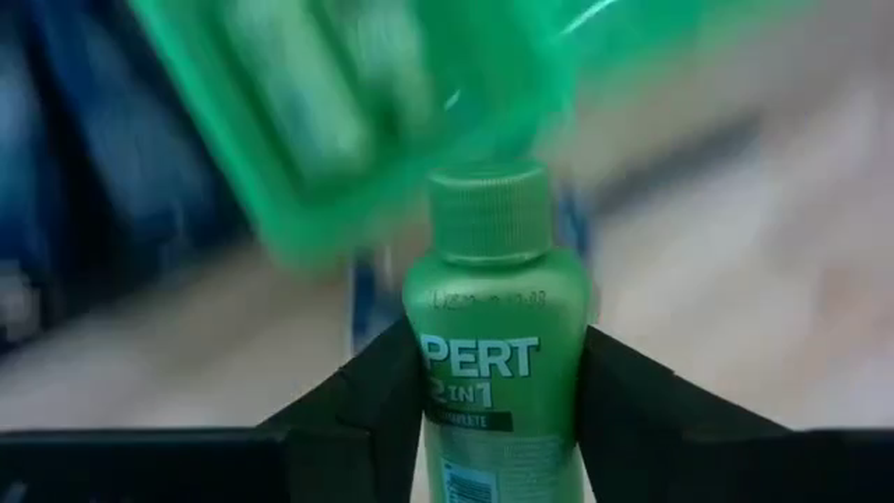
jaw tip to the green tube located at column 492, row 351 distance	28 mm
